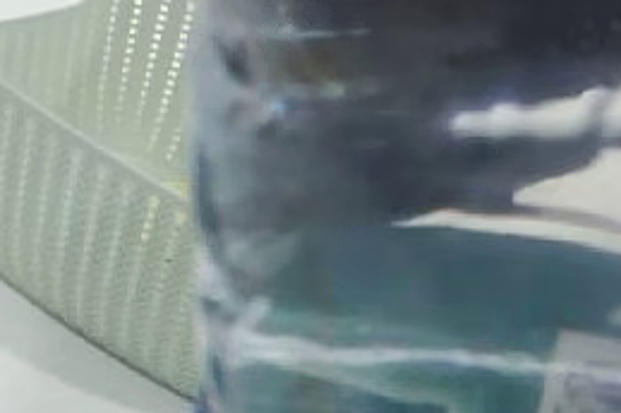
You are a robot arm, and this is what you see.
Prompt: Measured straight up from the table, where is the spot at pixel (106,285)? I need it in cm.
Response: It's 3.8 centimetres up.

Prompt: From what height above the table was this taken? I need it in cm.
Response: The camera is at 32.3 centimetres.

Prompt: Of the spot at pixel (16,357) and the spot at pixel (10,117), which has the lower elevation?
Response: It's the spot at pixel (16,357).

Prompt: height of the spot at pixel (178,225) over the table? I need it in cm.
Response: It's 8.4 centimetres up.

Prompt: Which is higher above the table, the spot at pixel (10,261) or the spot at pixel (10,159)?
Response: It's the spot at pixel (10,159).

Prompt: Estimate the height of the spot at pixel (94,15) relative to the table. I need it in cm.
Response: Its height is 7.5 centimetres.

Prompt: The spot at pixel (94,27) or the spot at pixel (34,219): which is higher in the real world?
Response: It's the spot at pixel (94,27).

